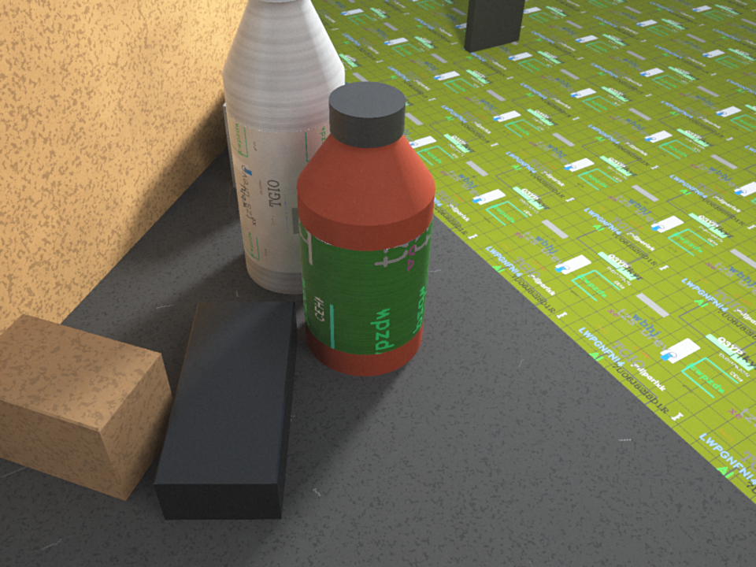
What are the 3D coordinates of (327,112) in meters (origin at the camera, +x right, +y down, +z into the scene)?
(-0.023, -0.077, 0.325)

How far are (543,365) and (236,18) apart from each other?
0.300 metres

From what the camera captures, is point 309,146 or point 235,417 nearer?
point 235,417

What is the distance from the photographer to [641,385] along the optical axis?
3.896 feet

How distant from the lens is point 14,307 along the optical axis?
1.085 feet

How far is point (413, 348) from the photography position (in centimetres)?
34.9

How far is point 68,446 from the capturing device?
0.906 ft

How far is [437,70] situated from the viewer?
205.8 cm

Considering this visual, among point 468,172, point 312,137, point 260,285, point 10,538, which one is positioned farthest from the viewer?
point 468,172

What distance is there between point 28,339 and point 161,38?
18.8cm

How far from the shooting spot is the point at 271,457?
27.6 centimetres

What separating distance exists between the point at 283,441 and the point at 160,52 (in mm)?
233

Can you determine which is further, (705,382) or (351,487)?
(705,382)

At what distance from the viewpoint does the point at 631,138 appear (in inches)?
70.64

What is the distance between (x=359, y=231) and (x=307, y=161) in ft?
0.213

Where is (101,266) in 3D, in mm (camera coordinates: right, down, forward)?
(-149, -9, 388)

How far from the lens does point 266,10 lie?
0.987 feet
